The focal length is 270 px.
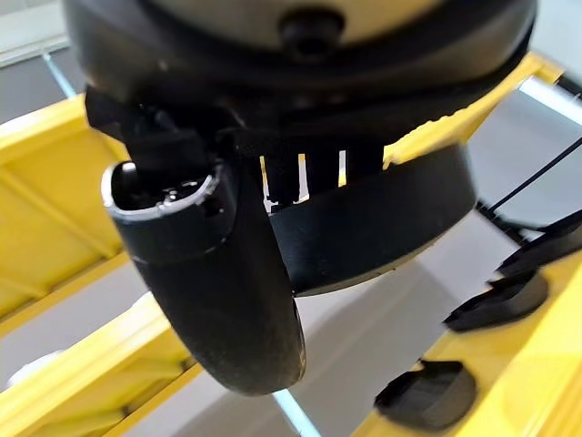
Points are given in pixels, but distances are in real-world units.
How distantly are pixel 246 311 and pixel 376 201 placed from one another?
0.158 ft

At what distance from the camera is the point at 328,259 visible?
0.081m

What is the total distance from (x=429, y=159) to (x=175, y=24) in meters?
0.073

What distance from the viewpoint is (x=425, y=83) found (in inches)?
1.96

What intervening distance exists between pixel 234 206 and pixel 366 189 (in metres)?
0.041

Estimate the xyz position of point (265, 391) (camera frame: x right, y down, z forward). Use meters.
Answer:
(-0.008, 0.049, 0.082)

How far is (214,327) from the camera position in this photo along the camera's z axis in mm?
70

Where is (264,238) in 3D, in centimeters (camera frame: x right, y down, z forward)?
(-0.7, 0.3, 6.9)

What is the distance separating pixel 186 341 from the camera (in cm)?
7.3

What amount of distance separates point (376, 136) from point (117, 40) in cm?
5.2

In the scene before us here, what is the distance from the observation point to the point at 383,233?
0.082 metres

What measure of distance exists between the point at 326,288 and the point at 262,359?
0.027 m

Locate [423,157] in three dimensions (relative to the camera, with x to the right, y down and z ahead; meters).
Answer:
(0.040, -0.021, 0.083)

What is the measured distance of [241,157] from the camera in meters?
0.064

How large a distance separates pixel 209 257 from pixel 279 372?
0.141 feet

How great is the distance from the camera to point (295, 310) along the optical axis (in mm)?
83

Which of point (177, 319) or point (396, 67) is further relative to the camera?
point (177, 319)

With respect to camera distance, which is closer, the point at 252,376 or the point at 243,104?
the point at 243,104

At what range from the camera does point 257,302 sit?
6.8cm

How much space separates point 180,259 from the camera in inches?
2.37
